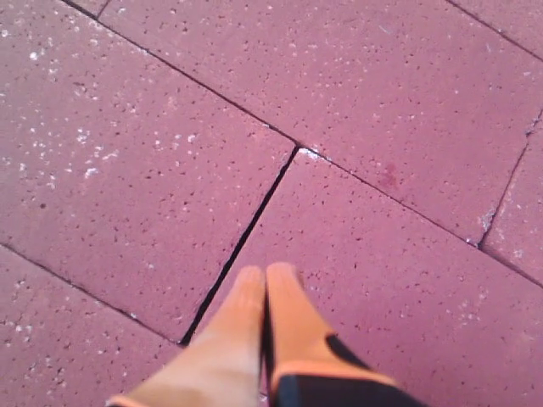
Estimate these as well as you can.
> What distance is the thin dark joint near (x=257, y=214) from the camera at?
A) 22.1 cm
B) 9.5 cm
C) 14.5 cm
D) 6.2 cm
A) 22.1 cm
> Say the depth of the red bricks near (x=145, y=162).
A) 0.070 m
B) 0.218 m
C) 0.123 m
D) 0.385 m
B) 0.218 m
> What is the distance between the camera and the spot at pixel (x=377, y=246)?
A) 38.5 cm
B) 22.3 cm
B) 22.3 cm
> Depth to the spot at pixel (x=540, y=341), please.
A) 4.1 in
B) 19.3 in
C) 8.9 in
C) 8.9 in
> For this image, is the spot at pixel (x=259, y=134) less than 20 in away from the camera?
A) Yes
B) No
A) Yes
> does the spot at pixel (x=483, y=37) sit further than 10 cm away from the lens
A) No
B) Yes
B) Yes
